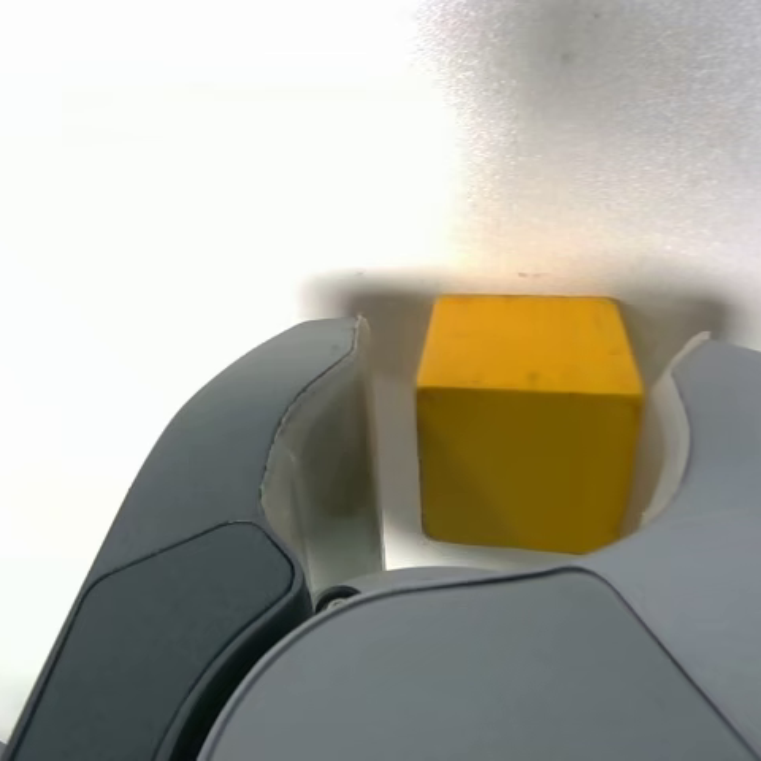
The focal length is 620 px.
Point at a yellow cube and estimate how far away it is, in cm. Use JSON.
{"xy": [528, 416], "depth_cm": 11.0}
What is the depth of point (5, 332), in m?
0.179
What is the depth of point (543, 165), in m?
0.125
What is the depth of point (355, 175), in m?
0.134
